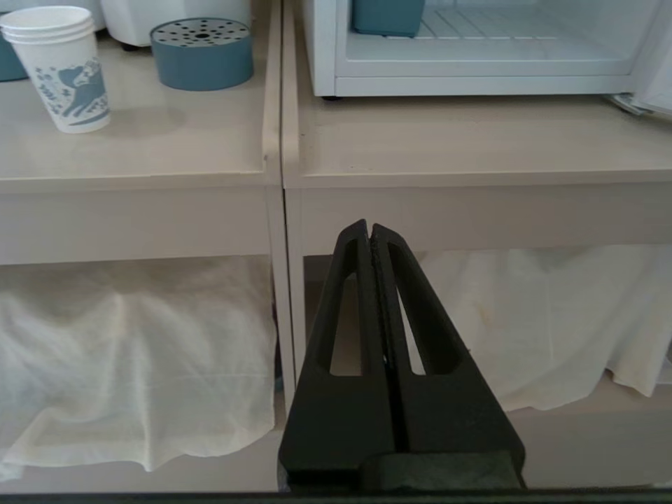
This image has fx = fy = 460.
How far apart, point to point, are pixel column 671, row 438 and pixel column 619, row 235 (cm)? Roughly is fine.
Around 64 cm.
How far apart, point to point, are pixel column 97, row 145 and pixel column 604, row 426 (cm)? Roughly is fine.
Around 91 cm.
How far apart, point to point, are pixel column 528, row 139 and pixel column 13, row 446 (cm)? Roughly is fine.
Around 84 cm.
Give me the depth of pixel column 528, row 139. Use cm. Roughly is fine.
Estimated at 47 cm.
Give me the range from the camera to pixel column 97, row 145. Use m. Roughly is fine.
0.43 m.
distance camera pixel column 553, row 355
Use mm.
Looks like 741 mm.
